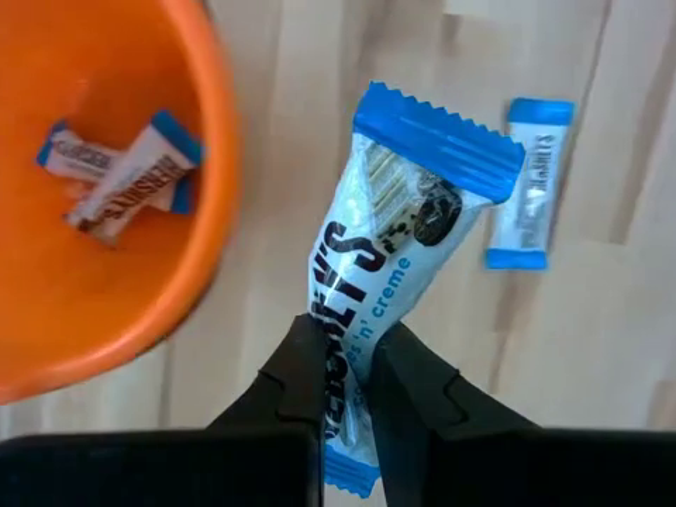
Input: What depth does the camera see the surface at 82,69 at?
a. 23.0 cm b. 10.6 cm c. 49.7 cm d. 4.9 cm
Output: a. 23.0 cm
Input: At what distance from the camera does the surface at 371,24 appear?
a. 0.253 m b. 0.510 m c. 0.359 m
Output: a. 0.253 m
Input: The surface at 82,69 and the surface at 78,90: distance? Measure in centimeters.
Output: 1.4 cm
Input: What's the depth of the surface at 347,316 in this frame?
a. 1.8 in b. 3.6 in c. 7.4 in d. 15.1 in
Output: b. 3.6 in
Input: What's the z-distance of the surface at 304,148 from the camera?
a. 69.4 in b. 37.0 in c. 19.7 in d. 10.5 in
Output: d. 10.5 in
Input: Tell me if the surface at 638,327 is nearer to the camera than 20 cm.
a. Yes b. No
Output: b. No
